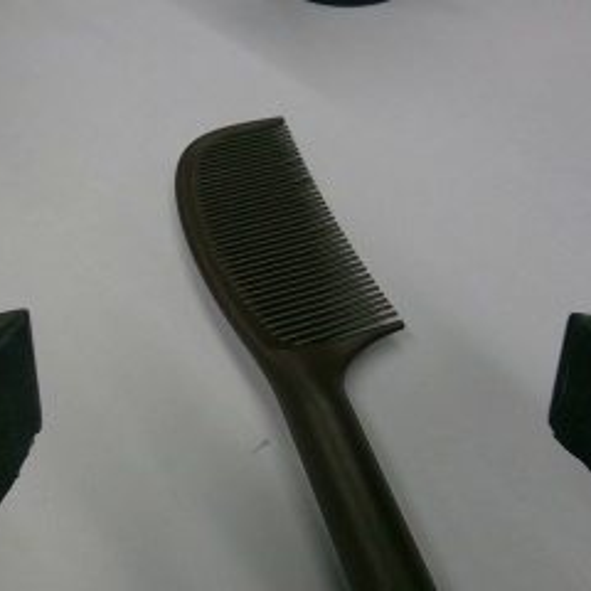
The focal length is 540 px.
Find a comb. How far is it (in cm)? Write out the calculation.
Pixel: (306, 306)
Edge pixels: (271, 385), (400, 323)
Apparent span = √((400 - 271)² + (385 - 323)²) = 143 px
Physical span ≈ 4.5 cm
Depth = focal length × physical span / apparent span = 540 × 4.5 / 143 = 17.0 cm
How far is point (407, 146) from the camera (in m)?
0.207
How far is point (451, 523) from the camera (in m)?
0.141
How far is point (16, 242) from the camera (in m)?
0.197
